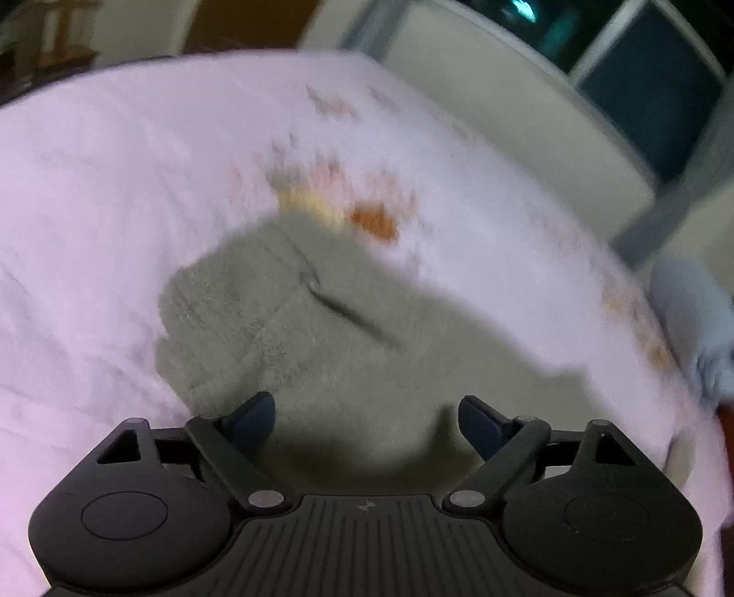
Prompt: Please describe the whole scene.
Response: A black gripper with two dark blue fingertips is held over a crumpled grey-green cloth. The cloth lies on a pale pinkish sheet with a faded floral pattern. In the background there is a pale wall and a dark window with grey curtains.

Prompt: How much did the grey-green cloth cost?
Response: The photo doesn't show what the cloth cost, so I can't tell.

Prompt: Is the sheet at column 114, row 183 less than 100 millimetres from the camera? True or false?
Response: false

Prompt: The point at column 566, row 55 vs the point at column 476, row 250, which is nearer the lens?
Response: point at column 476, row 250

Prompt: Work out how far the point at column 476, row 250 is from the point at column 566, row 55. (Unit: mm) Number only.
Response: 1516

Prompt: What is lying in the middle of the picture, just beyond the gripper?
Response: A crumpled grey-green cloth

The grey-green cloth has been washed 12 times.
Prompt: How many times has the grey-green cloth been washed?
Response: 12 times

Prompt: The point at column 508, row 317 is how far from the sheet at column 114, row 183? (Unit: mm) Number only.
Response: 350

